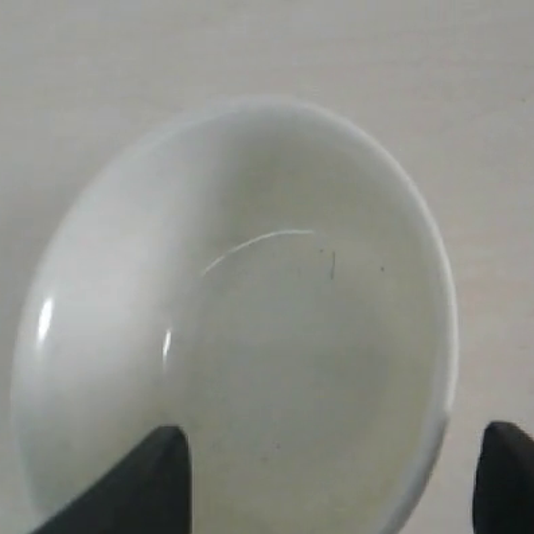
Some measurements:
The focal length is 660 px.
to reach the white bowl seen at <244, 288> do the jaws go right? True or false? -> False
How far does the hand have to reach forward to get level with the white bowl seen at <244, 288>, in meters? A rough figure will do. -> 0.10
